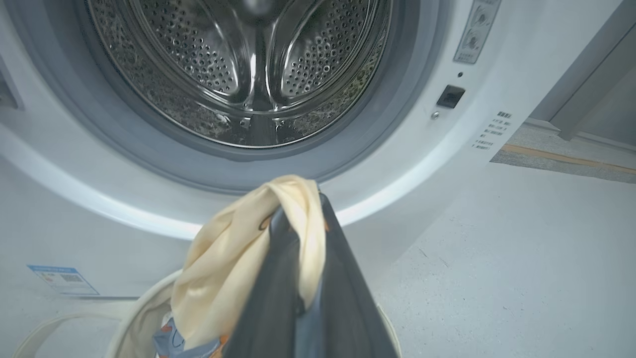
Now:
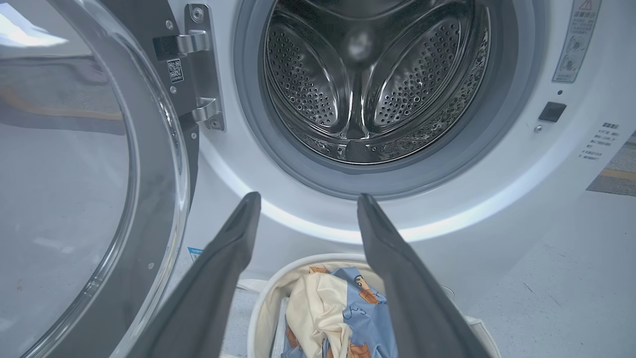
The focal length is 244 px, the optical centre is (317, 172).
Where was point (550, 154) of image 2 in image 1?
[445, 142]
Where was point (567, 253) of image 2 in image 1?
[455, 218]
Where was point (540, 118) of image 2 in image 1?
[438, 103]
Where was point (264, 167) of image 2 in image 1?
[102, 159]
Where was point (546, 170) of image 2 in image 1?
[441, 159]
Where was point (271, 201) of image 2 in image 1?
[127, 202]
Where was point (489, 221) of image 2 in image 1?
[386, 209]
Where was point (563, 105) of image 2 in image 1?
[462, 90]
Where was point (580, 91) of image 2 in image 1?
[480, 74]
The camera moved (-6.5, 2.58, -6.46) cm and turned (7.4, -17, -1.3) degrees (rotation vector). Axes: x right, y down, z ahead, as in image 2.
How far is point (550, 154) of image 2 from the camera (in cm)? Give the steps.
Match in image 1: (445, 142)
Lens distortion: too large to triangulate
Depth by eye: about 29.7 cm
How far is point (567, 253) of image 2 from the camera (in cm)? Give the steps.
Match in image 1: (455, 218)
Lens distortion: too large to triangulate
Depth by eye: about 71.9 cm
